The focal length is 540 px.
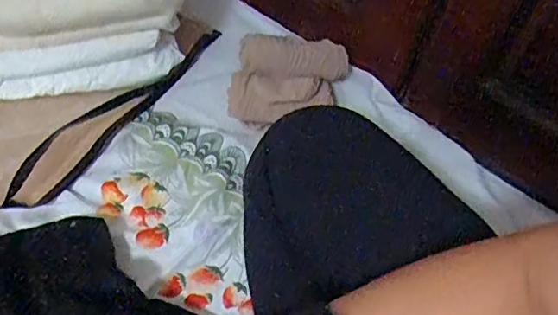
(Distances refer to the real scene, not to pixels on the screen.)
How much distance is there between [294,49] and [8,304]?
375mm

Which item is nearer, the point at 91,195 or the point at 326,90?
the point at 91,195

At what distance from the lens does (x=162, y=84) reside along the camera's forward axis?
0.611m

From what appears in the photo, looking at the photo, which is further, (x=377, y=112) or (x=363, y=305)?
(x=377, y=112)

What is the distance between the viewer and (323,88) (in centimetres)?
60.9

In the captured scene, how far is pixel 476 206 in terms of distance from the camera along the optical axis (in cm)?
55.5

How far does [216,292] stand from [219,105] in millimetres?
213

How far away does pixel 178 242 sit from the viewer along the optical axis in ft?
1.691

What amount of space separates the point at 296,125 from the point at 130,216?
8.01 inches

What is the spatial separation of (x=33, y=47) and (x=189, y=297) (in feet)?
1.005

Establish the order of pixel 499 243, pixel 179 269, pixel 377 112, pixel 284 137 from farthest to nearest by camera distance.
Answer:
1. pixel 377 112
2. pixel 179 269
3. pixel 284 137
4. pixel 499 243

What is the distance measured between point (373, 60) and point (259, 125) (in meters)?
0.146

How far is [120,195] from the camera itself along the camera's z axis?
1.767 feet

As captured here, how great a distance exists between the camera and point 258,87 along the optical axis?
58.9 centimetres

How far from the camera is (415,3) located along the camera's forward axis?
0.453 metres

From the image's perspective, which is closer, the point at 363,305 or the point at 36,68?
the point at 363,305

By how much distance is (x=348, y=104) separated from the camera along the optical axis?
2.063ft

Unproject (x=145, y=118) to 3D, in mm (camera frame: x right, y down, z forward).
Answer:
(-148, -43, 599)

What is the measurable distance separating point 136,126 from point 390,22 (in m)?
0.290

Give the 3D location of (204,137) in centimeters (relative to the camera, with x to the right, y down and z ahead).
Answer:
(-8.0, -2.2, 57.7)

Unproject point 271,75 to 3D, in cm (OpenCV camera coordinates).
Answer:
(-0.8, -8.9, 59.0)

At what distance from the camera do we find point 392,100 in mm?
619

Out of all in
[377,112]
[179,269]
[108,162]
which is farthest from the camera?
[377,112]
